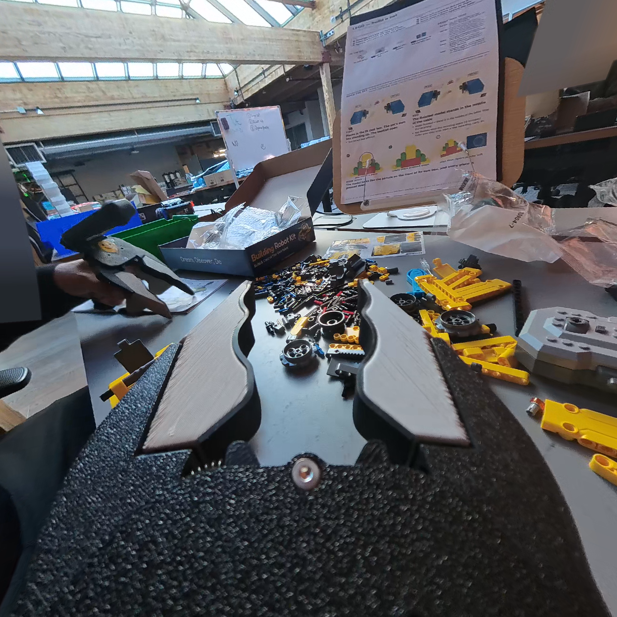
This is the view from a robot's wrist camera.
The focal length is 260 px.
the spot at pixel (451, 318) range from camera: 10.2 in
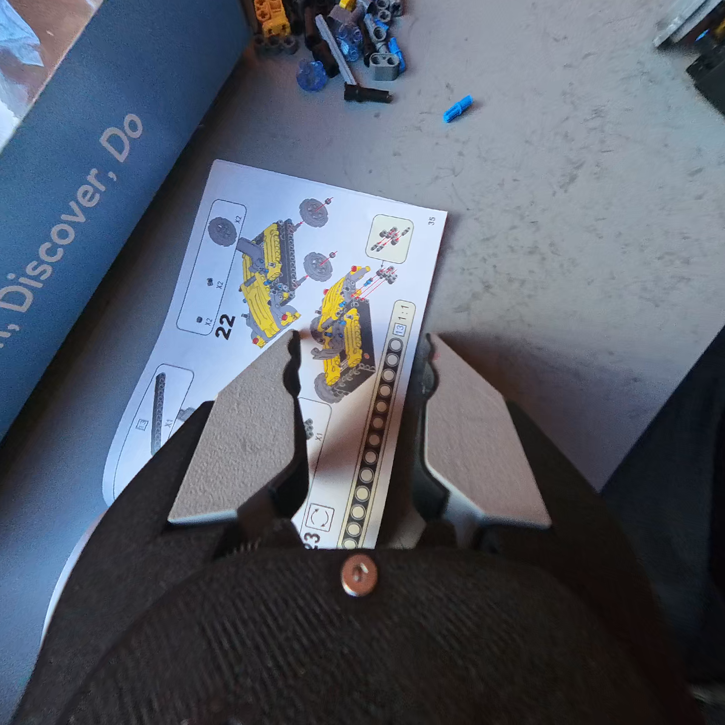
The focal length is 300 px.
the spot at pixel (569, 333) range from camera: 6.2 in
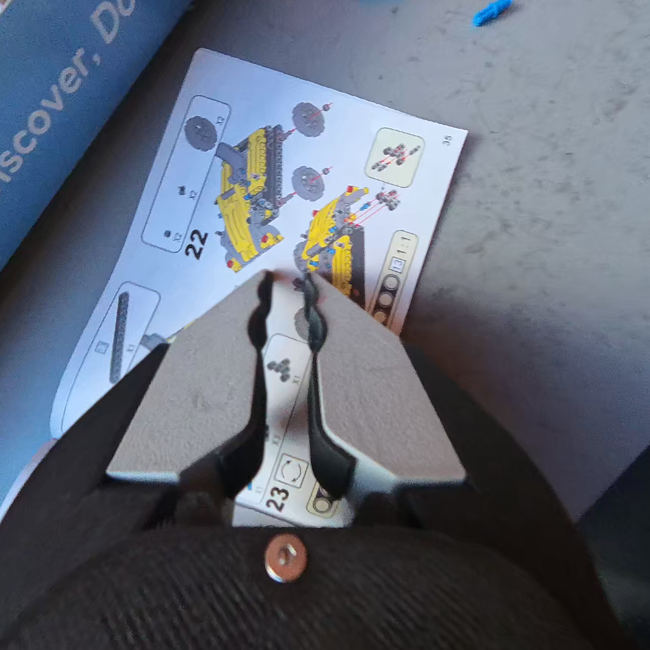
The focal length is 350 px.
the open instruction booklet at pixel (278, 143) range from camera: 6.0 in
